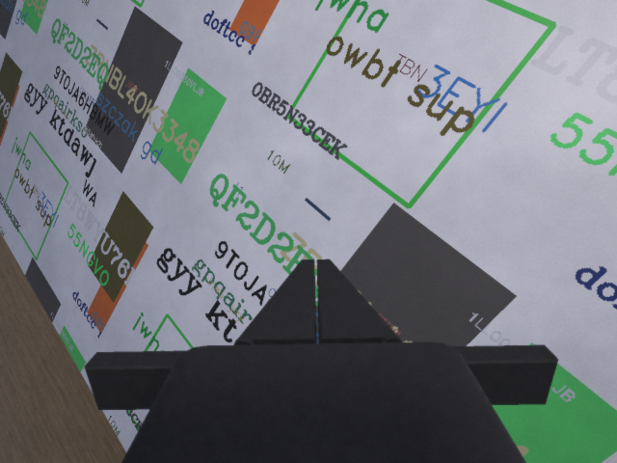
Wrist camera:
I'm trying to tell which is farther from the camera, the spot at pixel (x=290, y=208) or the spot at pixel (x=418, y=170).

The spot at pixel (x=290, y=208).

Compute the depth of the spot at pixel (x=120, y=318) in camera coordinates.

31.8 cm.

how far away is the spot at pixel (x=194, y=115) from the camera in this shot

27.2 cm.

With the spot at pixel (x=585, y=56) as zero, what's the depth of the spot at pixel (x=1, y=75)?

27.6 cm.

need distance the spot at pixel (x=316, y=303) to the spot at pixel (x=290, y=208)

6.6 cm.

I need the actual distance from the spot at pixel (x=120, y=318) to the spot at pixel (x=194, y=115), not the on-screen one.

20.1 cm.

